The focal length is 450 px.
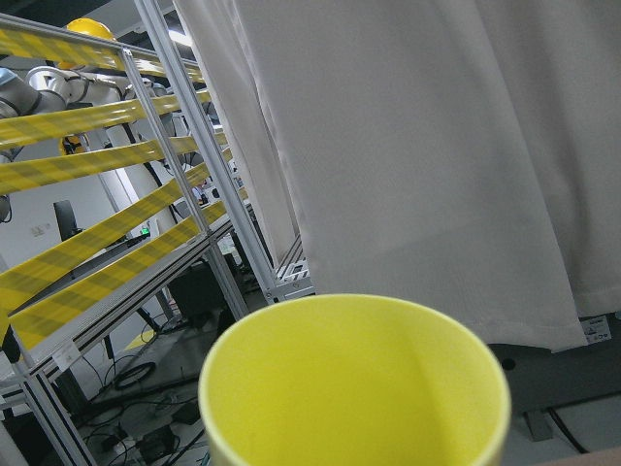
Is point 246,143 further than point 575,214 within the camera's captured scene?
Yes

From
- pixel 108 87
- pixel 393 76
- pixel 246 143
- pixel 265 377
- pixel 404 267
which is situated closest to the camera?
pixel 265 377

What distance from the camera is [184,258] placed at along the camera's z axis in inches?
70.57

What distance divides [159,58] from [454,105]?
50.4 centimetres

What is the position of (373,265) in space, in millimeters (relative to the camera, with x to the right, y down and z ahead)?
(115, 56, 827)

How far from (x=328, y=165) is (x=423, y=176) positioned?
0.166 m

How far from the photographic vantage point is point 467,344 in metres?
0.131

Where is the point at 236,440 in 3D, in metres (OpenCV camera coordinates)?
(-0.020, 0.056, 0.122)

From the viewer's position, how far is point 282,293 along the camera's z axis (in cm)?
87.8

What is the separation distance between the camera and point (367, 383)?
157mm

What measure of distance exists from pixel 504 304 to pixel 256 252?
1.511 feet

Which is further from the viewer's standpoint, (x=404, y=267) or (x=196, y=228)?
(x=196, y=228)

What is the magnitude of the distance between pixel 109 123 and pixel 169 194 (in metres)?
0.366

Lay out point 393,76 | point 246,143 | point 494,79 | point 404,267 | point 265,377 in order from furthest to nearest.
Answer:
point 246,143 → point 404,267 → point 393,76 → point 494,79 → point 265,377

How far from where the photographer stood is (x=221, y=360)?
0.422ft

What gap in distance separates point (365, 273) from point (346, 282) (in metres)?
0.039

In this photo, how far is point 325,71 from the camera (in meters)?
0.765

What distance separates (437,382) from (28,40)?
1.726m

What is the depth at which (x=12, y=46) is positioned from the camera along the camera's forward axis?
4.491ft

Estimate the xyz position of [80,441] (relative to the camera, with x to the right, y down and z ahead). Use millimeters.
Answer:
(-561, 502, 1091)

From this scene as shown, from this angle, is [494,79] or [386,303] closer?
[386,303]

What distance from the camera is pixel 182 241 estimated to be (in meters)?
1.916

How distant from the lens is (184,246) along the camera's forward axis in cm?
189.7
